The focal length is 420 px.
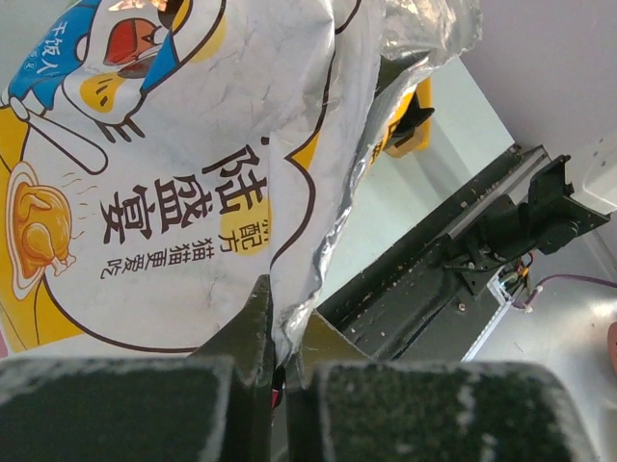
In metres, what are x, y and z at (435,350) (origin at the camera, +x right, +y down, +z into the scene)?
(0.138, 0.132, 0.461)

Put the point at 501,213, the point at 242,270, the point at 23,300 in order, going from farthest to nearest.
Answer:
the point at 501,213 > the point at 23,300 > the point at 242,270

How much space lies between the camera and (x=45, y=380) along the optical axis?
0.03 metres

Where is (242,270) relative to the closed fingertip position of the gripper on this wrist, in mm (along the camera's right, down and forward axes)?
(-14, -5, -4)

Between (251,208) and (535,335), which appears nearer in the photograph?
(251,208)

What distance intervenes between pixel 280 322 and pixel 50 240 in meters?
0.14

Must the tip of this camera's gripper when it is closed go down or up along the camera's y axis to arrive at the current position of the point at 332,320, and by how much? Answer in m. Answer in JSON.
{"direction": "down", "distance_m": 0.071}

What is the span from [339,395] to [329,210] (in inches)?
3.10

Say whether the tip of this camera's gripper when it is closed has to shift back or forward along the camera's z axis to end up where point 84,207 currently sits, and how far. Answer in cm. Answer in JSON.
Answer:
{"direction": "forward", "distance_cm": 2.8}

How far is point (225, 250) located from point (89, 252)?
0.07 metres

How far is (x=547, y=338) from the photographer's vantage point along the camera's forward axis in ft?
1.92

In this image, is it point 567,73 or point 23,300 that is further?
point 567,73

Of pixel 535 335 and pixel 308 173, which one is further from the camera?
pixel 535 335

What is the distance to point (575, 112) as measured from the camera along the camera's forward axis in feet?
2.38

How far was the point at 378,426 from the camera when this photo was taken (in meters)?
0.03

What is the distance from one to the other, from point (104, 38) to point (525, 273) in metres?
0.60

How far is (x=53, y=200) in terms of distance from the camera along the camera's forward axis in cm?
18.2

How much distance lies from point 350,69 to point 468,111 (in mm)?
645

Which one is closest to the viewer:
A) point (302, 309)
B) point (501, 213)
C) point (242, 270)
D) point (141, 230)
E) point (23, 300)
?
point (302, 309)

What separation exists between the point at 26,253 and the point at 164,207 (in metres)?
0.08

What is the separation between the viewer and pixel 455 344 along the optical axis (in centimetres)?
48.2

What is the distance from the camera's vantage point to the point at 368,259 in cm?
46.3

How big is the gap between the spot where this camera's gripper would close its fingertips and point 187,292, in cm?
3.7

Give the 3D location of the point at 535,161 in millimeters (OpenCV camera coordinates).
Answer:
(401, -124, 752)

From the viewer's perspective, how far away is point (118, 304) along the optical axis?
165mm

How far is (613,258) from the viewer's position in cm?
78.0

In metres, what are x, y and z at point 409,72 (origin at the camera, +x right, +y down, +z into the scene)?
(0.027, -0.043, 0.113)
